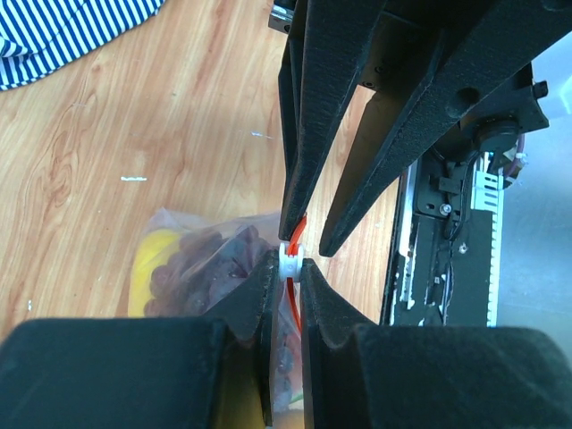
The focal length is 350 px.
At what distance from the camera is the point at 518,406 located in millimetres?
29

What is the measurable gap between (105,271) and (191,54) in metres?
0.26

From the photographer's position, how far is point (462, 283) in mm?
406

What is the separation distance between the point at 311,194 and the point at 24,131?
38.1 centimetres

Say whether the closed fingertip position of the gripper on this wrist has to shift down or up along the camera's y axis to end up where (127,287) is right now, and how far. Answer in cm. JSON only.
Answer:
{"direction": "down", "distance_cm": 5.2}

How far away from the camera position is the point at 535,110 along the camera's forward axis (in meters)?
0.29

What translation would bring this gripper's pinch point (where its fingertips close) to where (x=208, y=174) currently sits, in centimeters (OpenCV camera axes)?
(-9.1, -6.6, 23.7)

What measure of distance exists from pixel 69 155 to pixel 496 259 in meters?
0.50

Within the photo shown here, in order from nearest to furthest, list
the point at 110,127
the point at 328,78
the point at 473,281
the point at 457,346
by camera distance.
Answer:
the point at 457,346 < the point at 328,78 < the point at 110,127 < the point at 473,281

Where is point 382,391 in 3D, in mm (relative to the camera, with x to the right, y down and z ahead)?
(8, 15, 30)

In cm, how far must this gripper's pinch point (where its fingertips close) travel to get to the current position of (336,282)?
24.8

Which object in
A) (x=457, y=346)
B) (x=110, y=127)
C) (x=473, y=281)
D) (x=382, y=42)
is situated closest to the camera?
(x=457, y=346)

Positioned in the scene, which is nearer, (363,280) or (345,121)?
(363,280)

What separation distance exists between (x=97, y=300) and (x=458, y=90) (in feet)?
1.19

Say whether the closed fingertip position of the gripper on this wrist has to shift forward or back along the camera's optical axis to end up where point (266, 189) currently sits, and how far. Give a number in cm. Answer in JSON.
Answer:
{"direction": "forward", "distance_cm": 24.5}

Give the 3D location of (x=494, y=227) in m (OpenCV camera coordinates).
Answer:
(0.251, 0.012, 0.428)

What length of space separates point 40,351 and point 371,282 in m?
0.38

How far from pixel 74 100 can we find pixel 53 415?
1.432ft

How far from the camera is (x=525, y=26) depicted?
0.08m

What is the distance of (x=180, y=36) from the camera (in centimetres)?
41.2

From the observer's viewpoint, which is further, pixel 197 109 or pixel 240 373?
pixel 197 109

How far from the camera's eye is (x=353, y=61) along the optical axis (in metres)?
0.10

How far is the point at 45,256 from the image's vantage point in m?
0.34

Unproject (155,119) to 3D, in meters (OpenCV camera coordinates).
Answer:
(-0.153, -0.110, 0.389)

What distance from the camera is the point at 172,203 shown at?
14.73 inches

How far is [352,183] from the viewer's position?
0.447 feet

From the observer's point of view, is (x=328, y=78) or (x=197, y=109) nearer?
(x=328, y=78)
